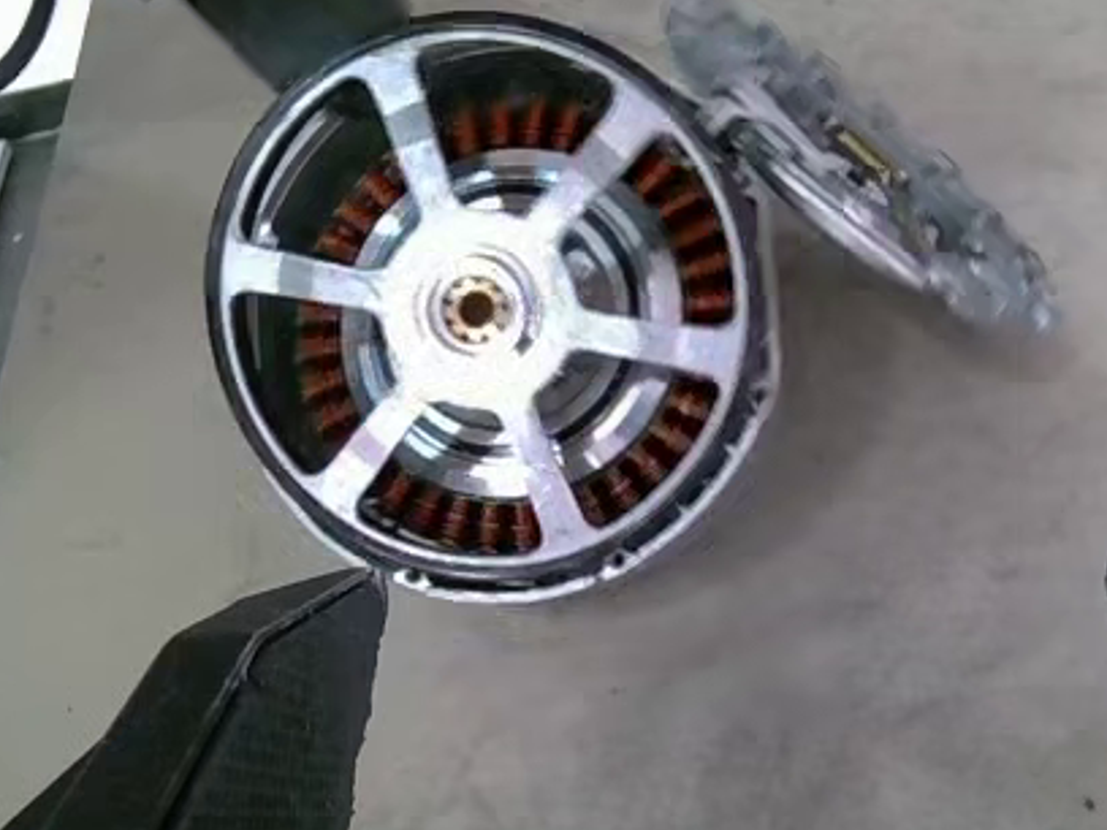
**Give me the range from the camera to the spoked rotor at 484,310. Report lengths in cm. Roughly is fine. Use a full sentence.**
In camera coordinates, the spoked rotor at 484,310 has a depth of 16 centimetres.

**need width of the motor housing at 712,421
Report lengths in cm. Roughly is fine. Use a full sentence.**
The breadth of the motor housing at 712,421 is about 8 centimetres.

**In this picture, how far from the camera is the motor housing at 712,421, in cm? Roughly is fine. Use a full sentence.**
The motor housing at 712,421 has a depth from the camera of 16 centimetres.

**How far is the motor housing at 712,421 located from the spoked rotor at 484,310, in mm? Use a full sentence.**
The spoked rotor at 484,310 lies at a distance from the motor housing at 712,421 of about 37 millimetres.

